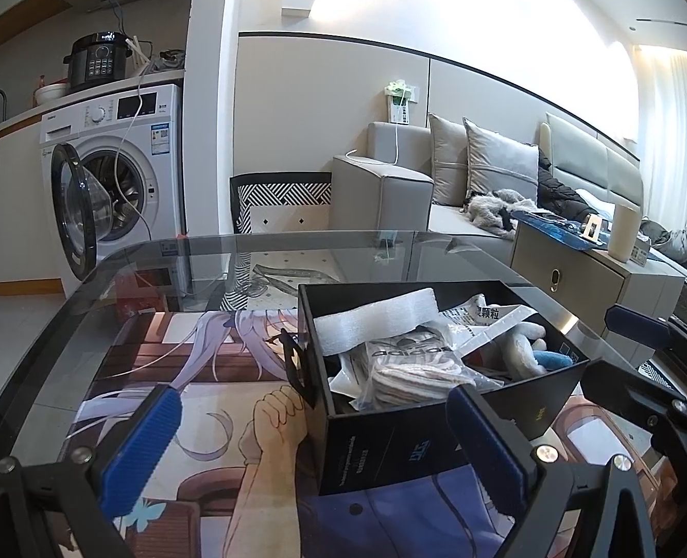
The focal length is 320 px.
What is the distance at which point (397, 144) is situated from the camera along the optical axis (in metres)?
1.495

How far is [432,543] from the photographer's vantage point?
12.0 cm

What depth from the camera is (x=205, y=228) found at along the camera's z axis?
1.088 metres

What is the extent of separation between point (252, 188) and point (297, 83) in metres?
0.604

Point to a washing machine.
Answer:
(121,179)

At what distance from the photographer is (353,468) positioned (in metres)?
0.136

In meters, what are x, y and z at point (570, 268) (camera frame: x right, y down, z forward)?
(0.595, -0.034, 0.670)

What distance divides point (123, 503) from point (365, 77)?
1.781 meters

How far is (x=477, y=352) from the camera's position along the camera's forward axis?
0.200 m

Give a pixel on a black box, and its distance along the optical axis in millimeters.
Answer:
(384,454), 136 millimeters

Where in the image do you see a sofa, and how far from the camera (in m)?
[420,194], 0.953 m

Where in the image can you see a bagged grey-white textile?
(412,372)

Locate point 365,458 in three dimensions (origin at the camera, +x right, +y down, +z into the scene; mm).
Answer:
(12, 86, 134)

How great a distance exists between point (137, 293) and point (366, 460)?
335 millimetres

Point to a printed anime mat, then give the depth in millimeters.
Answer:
[224,416], 191 millimeters

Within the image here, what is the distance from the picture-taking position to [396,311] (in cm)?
20.3

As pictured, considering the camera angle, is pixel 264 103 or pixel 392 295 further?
pixel 264 103

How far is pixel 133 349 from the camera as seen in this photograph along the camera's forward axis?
9.26 inches

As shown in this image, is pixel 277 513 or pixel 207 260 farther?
pixel 207 260

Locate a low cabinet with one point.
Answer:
[590,277]

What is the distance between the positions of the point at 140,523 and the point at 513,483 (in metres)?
0.178

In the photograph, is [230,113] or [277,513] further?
[230,113]

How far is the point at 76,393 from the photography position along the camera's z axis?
17.3 centimetres
